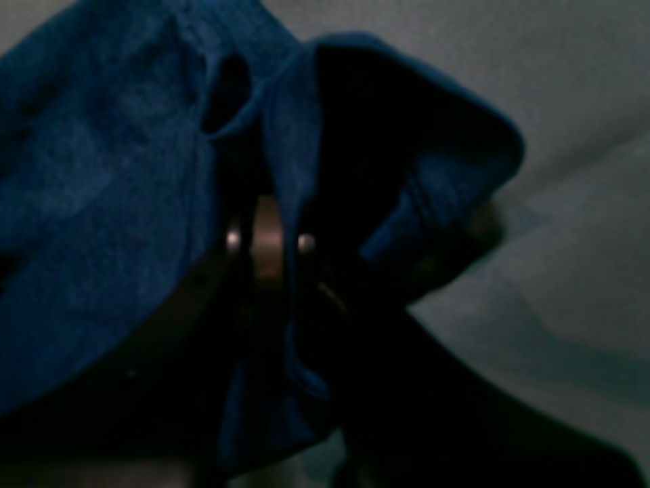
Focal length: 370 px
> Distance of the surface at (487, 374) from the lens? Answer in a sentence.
It's about 101 mm away.
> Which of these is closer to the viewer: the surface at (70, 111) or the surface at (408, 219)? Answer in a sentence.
The surface at (408, 219) is nearer.
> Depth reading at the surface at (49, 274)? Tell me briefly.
About 128 mm.
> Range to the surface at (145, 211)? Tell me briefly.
Roughly 116 mm from the viewpoint.
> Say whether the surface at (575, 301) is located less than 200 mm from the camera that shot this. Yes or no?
yes
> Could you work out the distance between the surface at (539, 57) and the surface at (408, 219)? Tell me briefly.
Best guess: 52 mm.
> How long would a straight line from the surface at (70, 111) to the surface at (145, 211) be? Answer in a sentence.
I get 54 mm.
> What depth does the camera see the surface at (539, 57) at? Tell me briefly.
Roughly 99 mm from the viewpoint.
